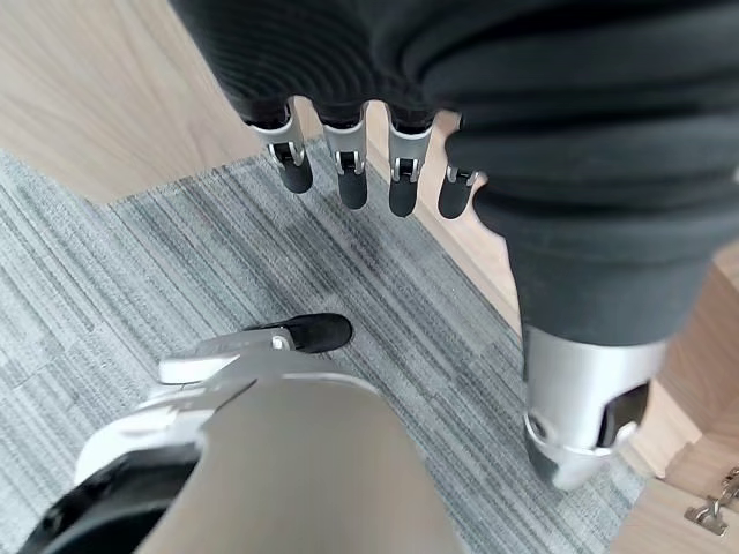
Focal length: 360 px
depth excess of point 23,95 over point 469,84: 11.5 in
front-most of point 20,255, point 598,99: point 598,99
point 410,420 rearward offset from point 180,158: 3.4 in
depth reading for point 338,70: 2.9 in
